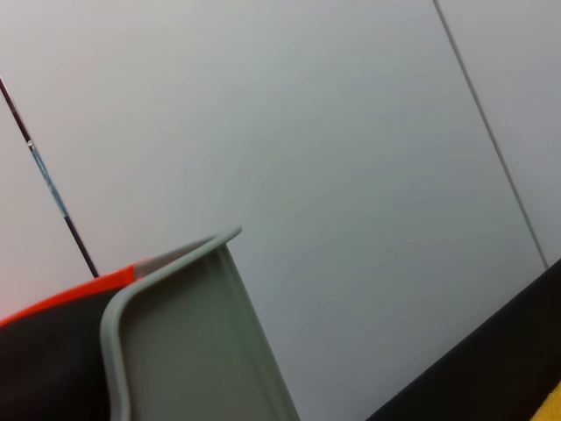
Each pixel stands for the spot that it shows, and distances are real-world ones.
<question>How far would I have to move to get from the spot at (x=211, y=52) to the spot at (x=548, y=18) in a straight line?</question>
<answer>36.5 centimetres.</answer>
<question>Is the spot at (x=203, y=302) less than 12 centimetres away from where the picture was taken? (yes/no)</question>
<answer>No.</answer>
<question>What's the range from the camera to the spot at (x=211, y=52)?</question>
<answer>42.1 centimetres.</answer>
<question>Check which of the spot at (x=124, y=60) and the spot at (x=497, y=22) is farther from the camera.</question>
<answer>The spot at (x=497, y=22).</answer>
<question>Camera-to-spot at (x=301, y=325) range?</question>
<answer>42.8 centimetres.</answer>
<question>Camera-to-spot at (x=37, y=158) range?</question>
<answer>37.2 centimetres.</answer>
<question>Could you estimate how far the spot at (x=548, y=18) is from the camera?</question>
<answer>55.5 centimetres.</answer>
